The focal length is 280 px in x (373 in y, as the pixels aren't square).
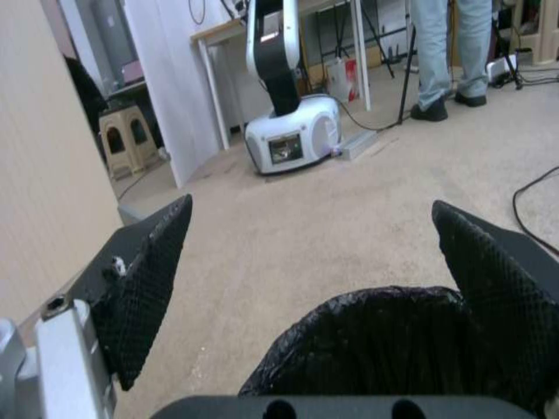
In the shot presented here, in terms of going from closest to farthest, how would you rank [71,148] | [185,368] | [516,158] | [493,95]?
1. [185,368]
2. [516,158]
3. [71,148]
4. [493,95]

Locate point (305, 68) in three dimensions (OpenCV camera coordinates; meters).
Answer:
(0.341, -1.321, 3.565)

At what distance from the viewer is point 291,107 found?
4.841 feet

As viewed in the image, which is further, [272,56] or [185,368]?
[272,56]

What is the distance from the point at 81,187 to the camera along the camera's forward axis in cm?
131.5

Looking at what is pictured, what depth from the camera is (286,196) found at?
4.213 ft

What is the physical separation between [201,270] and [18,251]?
0.708 meters

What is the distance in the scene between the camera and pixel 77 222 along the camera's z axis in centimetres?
127.8

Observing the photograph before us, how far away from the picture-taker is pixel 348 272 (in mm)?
766

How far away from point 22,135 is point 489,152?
1798 mm

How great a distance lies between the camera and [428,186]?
3.294 ft

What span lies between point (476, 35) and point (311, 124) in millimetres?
909

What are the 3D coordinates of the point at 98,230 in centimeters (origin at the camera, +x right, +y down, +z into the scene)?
(-86.4, 7.1, 137.9)

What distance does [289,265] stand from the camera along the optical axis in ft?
2.861

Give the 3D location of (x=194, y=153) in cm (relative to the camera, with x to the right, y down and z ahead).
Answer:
(-60.4, -31.3, 209.0)

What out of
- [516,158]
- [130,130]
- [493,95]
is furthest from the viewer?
[130,130]

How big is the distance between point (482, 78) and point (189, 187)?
67.31 inches

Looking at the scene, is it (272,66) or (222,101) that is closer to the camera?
(272,66)

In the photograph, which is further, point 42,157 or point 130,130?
point 130,130

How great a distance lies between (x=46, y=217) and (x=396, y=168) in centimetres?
144.7

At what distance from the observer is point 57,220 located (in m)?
1.201

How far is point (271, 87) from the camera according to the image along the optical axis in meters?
1.435

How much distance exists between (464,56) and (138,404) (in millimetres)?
1820
